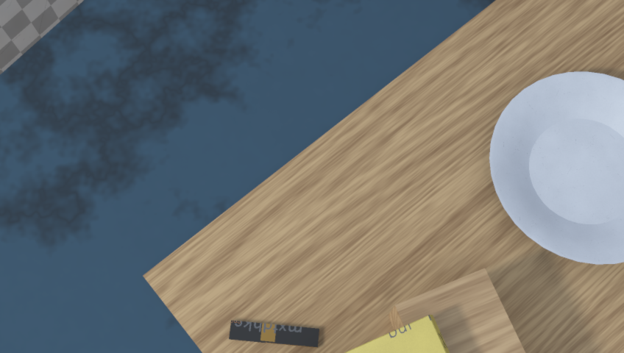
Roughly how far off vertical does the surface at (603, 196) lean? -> 90°
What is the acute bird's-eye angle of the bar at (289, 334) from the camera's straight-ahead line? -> 85°
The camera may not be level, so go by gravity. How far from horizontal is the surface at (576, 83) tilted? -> 25°
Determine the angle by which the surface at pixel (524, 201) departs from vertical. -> 65°
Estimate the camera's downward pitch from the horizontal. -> 72°
